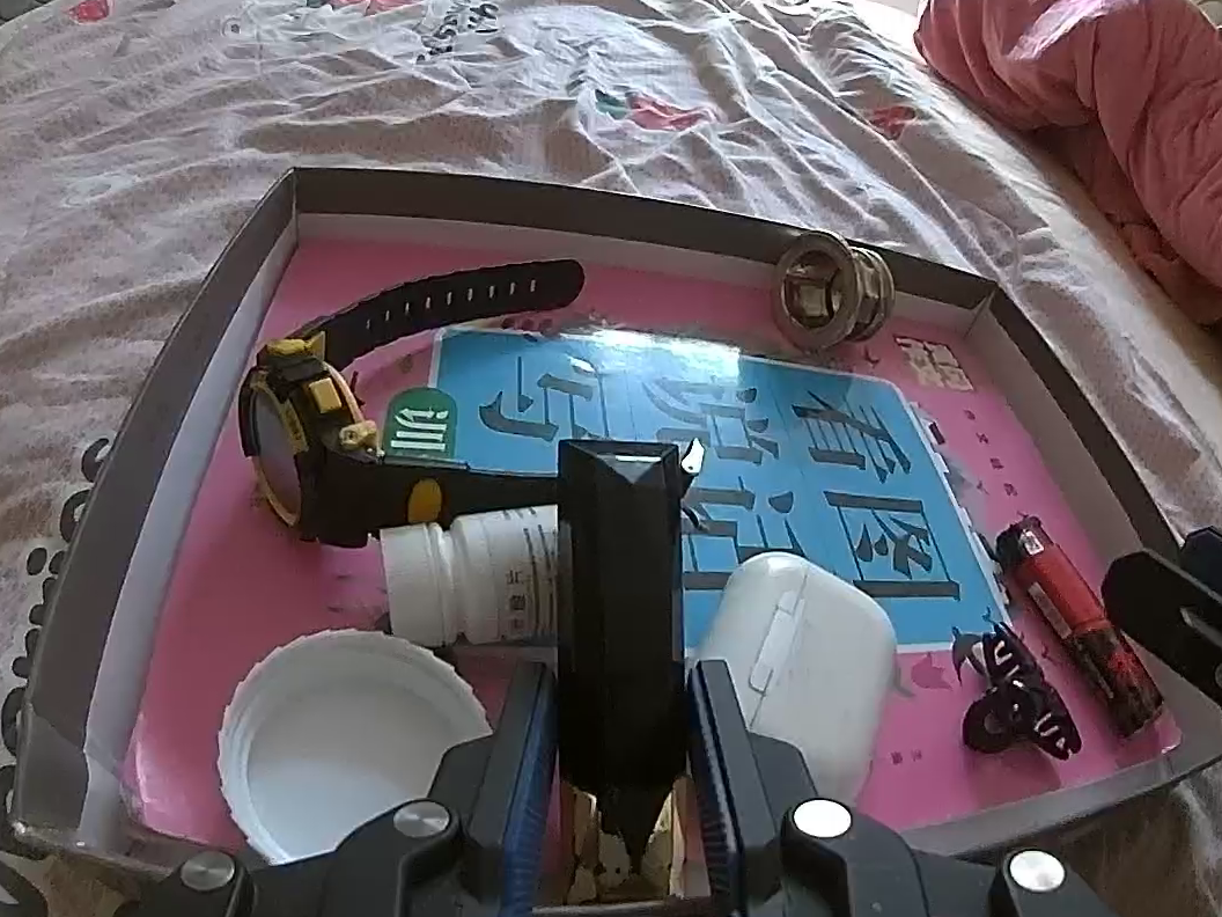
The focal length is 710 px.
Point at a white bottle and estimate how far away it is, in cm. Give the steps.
Pixel: (483, 577)
Edges: (468, 515), (474, 642)
Span in the image = sqrt((474 - 468)^2 + (642 - 515)^2) = 127 px
True span: about 2.5 cm
Depth = focal length * true span / span in the image = 710 * 2.5 / 127 = 14.0 cm
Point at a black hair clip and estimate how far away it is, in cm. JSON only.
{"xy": [1023, 702], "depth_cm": 15.5}
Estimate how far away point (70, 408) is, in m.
0.159
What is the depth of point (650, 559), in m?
0.120
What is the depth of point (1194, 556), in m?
0.167
